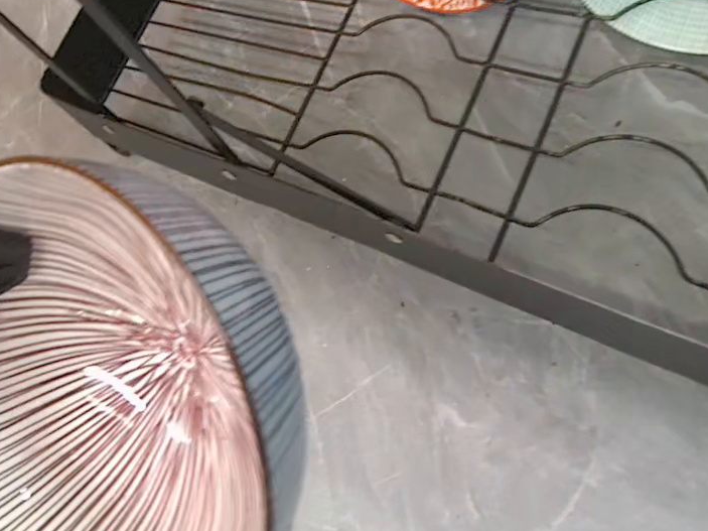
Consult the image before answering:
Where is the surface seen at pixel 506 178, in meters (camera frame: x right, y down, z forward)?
(0.073, -0.043, 0.354)

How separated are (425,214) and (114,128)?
18.3cm

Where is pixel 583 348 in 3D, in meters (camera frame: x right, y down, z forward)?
(0.097, 0.032, 0.322)

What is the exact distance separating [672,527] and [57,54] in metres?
0.388

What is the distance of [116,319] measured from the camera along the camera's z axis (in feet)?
0.623

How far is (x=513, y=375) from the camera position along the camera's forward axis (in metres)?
0.328

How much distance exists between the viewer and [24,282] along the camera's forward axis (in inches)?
6.98

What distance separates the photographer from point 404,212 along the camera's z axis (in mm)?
367

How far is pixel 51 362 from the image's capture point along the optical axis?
0.190 m

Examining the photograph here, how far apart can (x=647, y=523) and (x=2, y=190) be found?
0.267m

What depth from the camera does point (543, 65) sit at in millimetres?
366

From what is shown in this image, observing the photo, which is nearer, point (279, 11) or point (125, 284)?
point (125, 284)

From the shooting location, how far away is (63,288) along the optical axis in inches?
7.10

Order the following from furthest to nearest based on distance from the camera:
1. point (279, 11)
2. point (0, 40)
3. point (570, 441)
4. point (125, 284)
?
1. point (0, 40)
2. point (279, 11)
3. point (570, 441)
4. point (125, 284)

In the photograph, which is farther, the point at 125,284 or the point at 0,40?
the point at 0,40

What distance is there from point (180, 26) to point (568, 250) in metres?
0.299

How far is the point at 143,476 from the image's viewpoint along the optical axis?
0.190m

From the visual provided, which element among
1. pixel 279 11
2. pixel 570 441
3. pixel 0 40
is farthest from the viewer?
pixel 0 40

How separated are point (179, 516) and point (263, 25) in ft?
1.100

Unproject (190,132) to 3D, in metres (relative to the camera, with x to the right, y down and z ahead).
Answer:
(-0.110, -0.083, 0.429)

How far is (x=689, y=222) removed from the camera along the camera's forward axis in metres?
0.323

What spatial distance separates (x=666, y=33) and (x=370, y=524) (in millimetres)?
256
